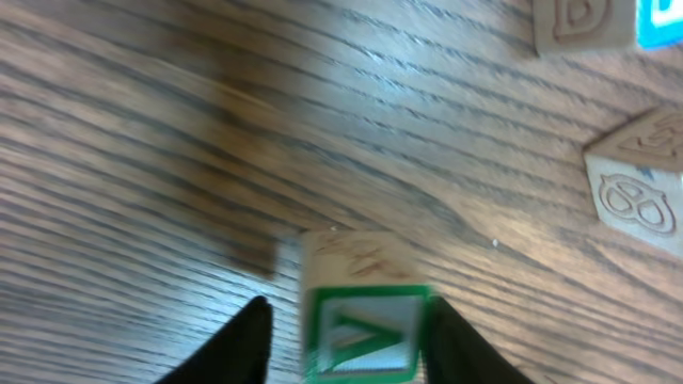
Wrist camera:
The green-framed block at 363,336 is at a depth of 8 centimeters.
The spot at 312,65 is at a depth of 9 centimeters.
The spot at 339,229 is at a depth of 11 centimeters.
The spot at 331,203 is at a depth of 11 centimeters.
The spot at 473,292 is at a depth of 12 centimeters.
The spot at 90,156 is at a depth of 9 centimeters.
